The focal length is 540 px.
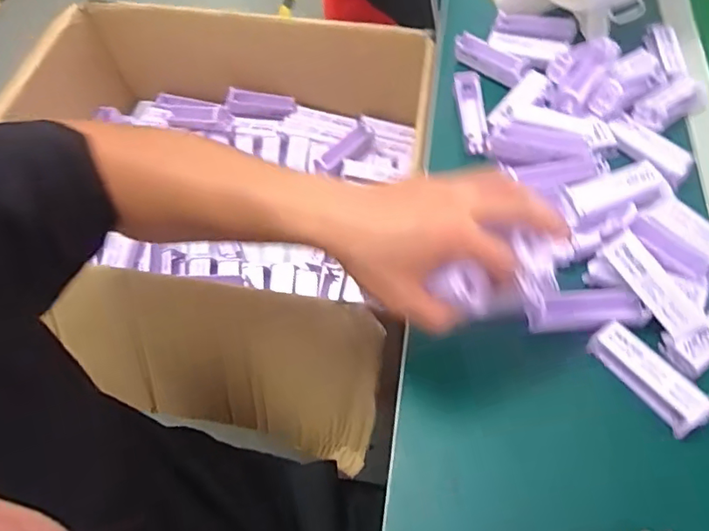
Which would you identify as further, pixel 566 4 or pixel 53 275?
pixel 566 4

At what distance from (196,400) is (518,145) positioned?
1.543 feet

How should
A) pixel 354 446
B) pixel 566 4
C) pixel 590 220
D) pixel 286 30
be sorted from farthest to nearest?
pixel 286 30 > pixel 566 4 > pixel 354 446 > pixel 590 220

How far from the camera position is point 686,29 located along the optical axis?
0.73 m

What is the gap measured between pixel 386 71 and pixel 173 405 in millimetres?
539

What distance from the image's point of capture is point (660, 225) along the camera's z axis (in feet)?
1.62

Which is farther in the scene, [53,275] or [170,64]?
[170,64]

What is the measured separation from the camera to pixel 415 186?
0.38m

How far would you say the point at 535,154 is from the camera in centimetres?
53.1

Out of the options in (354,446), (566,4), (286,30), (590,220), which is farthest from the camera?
(286,30)

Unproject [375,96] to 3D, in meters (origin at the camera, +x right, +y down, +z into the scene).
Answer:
(0.034, -0.261, 0.835)

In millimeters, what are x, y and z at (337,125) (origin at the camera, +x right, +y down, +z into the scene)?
(-26, -220, 858)

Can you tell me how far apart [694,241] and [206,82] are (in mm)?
713

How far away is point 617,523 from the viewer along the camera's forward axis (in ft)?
1.54

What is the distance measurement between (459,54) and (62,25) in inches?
21.52

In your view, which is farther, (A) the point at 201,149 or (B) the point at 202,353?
(B) the point at 202,353

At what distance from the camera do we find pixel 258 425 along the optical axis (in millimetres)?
655

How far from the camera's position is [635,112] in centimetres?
57.7

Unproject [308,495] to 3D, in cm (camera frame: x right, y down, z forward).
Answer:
(-4.5, 23.0, 54.7)

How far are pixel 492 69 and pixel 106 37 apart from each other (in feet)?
1.81

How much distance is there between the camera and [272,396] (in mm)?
637

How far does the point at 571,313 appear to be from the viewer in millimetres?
477

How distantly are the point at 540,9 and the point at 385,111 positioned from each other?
26.5cm
